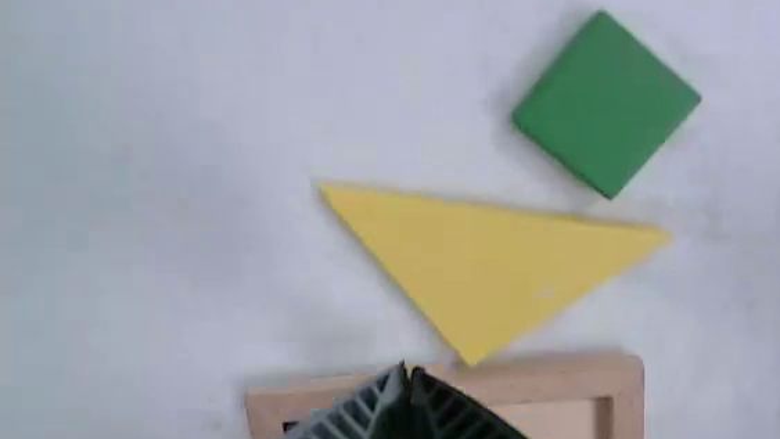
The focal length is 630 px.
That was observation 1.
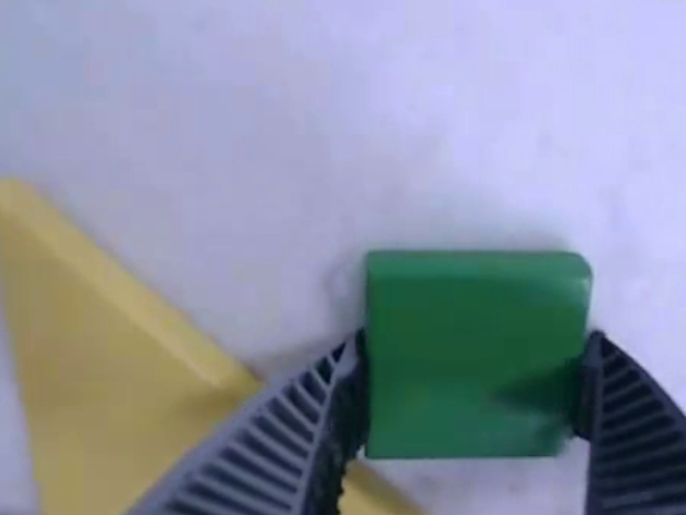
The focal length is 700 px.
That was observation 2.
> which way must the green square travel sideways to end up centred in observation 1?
left
